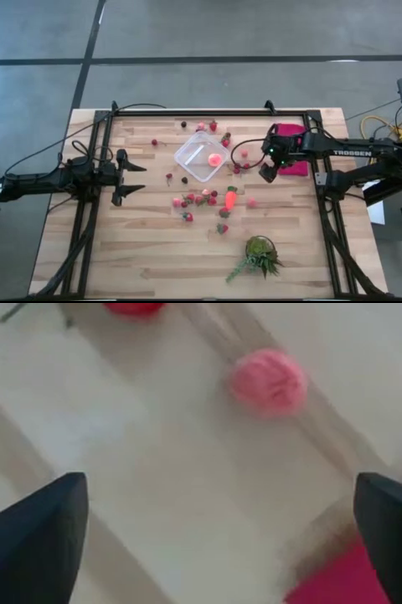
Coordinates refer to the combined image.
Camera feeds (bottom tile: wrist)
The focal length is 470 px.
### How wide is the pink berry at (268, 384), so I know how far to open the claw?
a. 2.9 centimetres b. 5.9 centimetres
a

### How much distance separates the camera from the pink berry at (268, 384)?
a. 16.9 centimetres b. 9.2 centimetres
a

